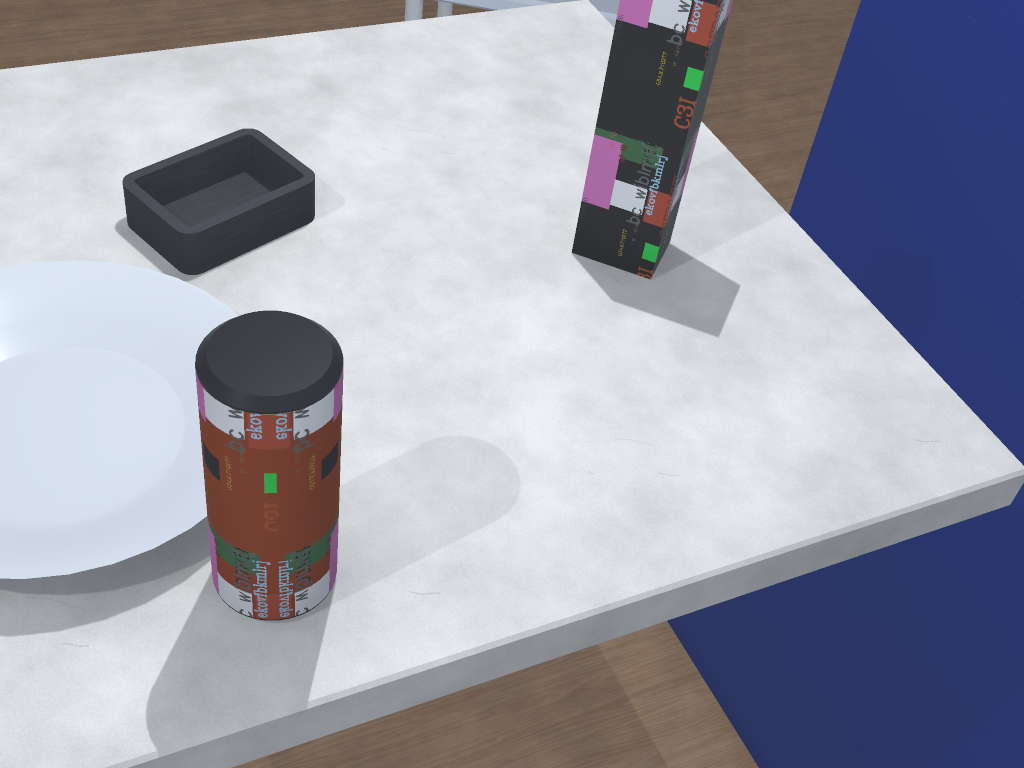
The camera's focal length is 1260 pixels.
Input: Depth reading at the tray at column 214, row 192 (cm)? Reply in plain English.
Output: About 73.0 cm from the camera.
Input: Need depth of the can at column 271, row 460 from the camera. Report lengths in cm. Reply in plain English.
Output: Close to 45.7 cm.
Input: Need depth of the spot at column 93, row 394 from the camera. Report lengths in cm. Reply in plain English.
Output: The spot at column 93, row 394 sits about 60.5 cm away.
